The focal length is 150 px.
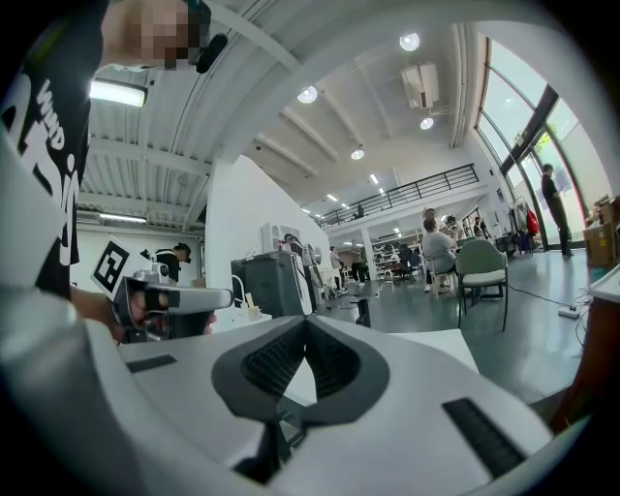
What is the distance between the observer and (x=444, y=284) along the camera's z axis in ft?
6.570

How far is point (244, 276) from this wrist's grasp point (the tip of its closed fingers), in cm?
172.5

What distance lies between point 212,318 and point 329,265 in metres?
4.793

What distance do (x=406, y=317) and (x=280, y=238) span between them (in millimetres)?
2620

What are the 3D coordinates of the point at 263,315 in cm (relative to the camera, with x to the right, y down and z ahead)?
(-34.6, 51.8, 100.0)

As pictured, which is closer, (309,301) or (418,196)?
(309,301)

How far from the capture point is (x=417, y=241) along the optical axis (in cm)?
517.8

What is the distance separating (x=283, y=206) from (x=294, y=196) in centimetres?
430.8

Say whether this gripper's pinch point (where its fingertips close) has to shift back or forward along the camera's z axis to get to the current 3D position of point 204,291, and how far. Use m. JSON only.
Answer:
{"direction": "forward", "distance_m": 0.026}

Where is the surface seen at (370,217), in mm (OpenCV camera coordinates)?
(2440, -1129, 5558)

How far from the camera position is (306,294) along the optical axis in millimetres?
1746

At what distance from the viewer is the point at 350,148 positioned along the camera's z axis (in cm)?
555.7

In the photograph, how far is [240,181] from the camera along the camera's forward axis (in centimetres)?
282.5

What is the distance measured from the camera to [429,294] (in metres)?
2.151

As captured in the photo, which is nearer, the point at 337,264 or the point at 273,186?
the point at 273,186

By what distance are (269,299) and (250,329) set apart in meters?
1.507

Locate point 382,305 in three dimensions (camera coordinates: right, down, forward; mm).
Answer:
(1252, 1038, 2273)

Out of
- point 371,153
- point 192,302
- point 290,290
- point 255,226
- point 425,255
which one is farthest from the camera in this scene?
point 371,153

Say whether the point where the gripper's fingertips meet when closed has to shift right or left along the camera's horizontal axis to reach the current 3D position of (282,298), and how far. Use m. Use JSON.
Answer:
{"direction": "left", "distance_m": 0.270}

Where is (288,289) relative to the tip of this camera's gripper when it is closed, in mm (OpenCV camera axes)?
(-222, 415, 1416)

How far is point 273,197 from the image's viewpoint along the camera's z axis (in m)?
3.566

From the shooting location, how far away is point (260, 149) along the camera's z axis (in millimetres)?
5093

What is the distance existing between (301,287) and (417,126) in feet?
22.872

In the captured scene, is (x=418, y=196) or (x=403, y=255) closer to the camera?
(x=403, y=255)

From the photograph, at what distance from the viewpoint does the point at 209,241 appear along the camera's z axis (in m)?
1.369

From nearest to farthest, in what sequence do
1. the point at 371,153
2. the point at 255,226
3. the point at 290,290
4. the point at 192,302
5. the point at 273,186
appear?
the point at 192,302 → the point at 290,290 → the point at 255,226 → the point at 273,186 → the point at 371,153

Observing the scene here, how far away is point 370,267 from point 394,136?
5508 millimetres
